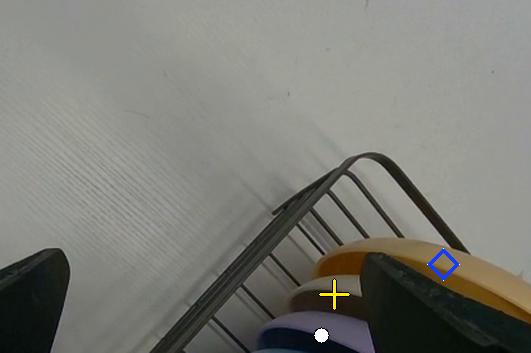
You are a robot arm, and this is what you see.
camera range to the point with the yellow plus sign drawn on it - 26.2 cm
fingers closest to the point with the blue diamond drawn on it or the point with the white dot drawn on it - The point with the white dot drawn on it
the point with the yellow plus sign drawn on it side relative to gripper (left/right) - Right
